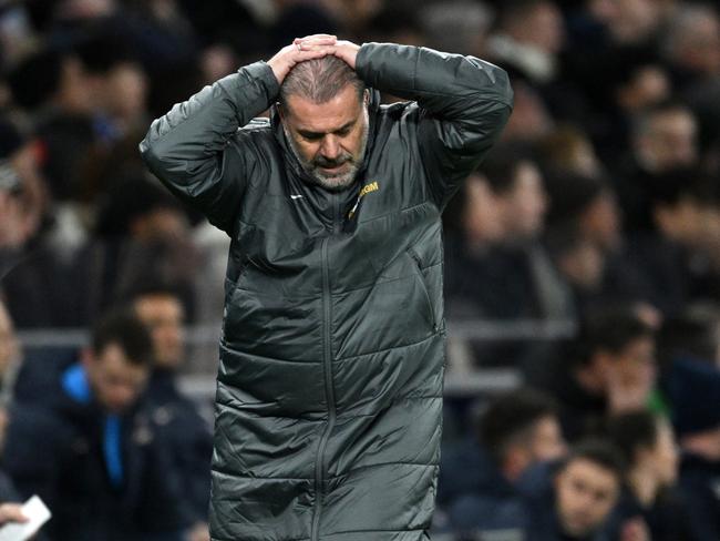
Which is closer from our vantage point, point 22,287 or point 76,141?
point 22,287

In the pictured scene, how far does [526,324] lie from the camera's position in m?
18.7

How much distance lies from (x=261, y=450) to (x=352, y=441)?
27 cm

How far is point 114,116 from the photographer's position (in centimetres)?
2194

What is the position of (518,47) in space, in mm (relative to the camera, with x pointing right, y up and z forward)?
(1122, 1575, 27672)

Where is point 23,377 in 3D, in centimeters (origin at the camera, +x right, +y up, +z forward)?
(-140, -44, 1631)

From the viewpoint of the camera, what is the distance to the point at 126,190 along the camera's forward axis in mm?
18297

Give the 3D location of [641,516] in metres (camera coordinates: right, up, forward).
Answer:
(1.22, -1.06, 16.92)

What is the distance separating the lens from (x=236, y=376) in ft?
35.7

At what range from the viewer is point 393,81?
1045 centimetres

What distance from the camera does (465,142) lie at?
419 inches

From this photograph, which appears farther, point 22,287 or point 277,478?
point 22,287

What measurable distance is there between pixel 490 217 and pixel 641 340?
146cm

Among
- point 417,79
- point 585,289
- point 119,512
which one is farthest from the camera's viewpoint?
point 585,289

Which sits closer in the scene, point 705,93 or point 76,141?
point 76,141

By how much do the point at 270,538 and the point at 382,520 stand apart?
0.35 m

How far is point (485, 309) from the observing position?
61.0 feet

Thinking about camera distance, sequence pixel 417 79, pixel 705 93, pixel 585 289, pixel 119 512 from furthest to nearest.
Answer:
pixel 705 93 > pixel 585 289 > pixel 119 512 > pixel 417 79

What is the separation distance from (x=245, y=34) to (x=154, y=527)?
9.56 m

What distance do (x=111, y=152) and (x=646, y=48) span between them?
388 inches

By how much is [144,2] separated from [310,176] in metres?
14.0

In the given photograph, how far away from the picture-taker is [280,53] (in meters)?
10.6

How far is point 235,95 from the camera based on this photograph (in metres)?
10.5
